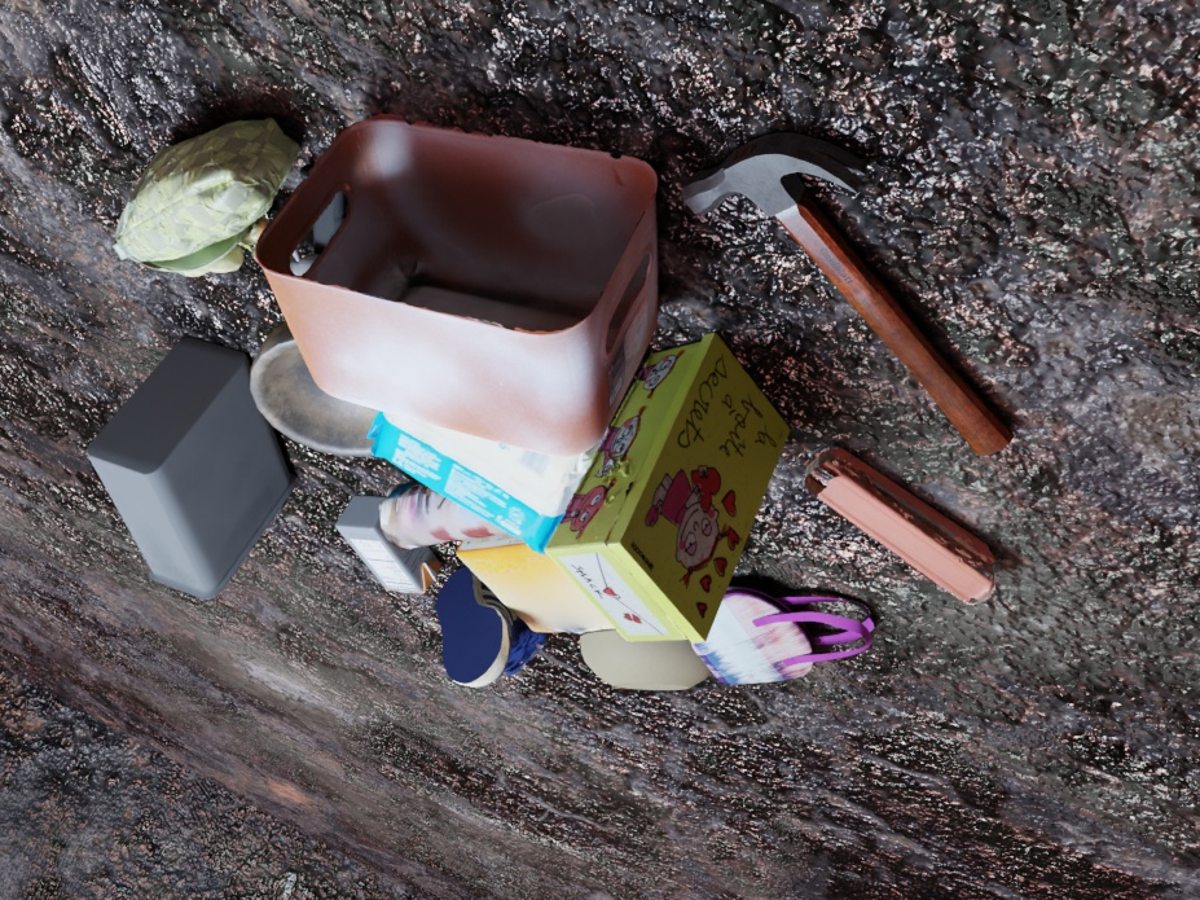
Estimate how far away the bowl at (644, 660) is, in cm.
127.1
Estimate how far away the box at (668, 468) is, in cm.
92.6
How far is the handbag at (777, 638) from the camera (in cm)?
117.1
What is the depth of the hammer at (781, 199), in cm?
82.8
